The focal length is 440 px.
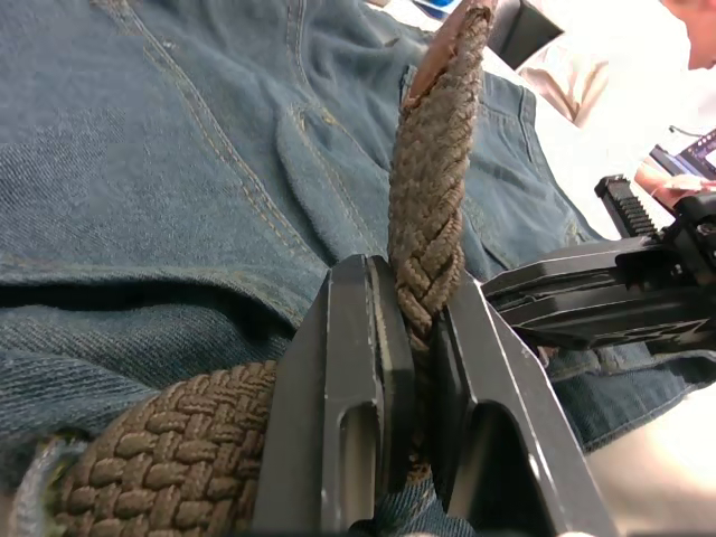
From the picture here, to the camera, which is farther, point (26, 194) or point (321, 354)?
point (26, 194)

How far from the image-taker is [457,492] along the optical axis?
0.208 ft

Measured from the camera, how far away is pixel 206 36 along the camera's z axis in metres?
0.262

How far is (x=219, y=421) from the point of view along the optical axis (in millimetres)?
70

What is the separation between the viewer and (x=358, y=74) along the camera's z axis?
32.8cm

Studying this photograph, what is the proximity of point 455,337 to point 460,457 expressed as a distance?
1.6 centimetres

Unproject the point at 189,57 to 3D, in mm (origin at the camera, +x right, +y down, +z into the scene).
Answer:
(-88, -110, 232)

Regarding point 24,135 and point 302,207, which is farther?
point 302,207

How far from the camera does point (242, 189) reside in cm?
18.4

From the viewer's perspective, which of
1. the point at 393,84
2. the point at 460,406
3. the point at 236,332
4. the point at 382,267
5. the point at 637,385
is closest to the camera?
the point at 460,406

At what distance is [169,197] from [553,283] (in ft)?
0.473

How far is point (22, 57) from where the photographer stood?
171 millimetres

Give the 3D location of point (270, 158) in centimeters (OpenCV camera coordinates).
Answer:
(-4.0, -5.0, 20.5)

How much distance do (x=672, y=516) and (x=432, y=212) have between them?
0.216 meters

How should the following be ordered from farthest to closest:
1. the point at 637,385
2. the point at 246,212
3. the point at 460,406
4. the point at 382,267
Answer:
the point at 637,385 → the point at 246,212 → the point at 382,267 → the point at 460,406

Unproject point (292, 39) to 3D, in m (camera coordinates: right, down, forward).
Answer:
(-0.044, -0.154, 0.300)

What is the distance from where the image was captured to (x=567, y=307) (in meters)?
0.155

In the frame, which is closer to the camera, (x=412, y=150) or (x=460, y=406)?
(x=460, y=406)

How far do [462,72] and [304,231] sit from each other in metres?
0.120

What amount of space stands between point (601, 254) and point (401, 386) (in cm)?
13.4

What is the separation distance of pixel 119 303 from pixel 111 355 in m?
0.020

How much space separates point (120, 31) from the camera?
21.8 centimetres

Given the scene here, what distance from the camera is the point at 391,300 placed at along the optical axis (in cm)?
7.2
